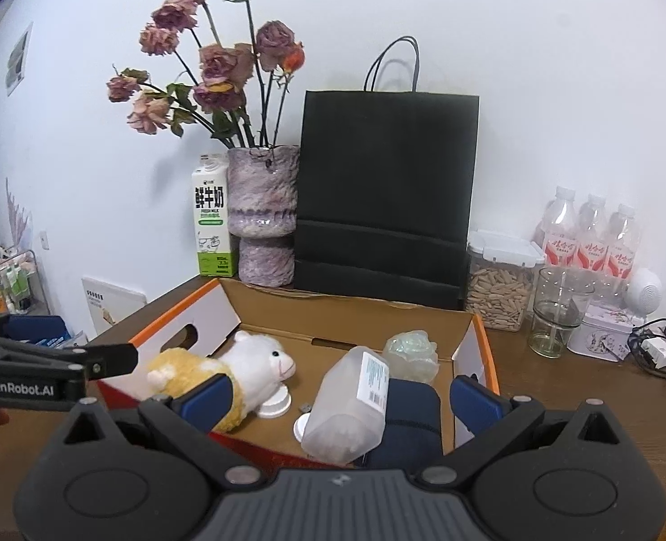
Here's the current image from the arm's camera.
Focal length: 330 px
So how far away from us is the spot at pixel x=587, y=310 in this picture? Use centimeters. Roughly 38.3 cm from the viewpoint.
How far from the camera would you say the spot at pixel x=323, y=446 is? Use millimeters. It's roughly 211 mm from the lens.
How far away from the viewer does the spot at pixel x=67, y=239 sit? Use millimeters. Approximately 1005 mm.
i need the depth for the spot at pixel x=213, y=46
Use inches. About 14.1 in.
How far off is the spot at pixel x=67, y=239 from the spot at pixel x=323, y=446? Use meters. Around 1.334 m.
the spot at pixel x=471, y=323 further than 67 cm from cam nope
